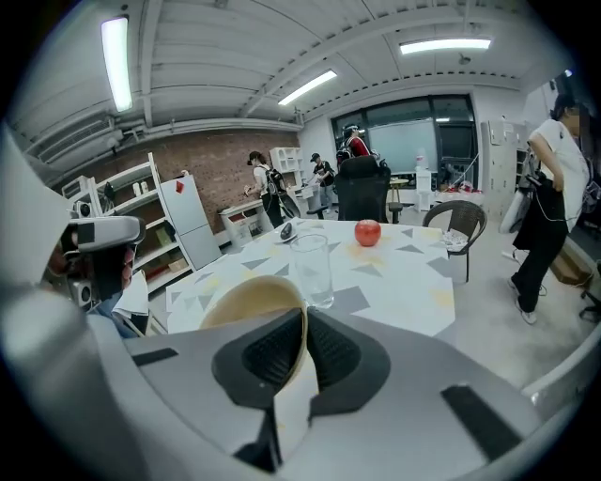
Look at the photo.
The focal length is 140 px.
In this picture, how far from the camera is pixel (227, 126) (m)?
The depth is 2.287 metres.
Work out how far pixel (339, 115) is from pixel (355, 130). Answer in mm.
approx 2397 millimetres
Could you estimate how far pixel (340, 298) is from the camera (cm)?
Around 25.6 centimetres.
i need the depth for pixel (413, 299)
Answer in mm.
Looks like 206 millimetres.
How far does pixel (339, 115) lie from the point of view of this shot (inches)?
That's 121.6 inches.
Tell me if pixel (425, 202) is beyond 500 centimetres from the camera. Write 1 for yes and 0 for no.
0
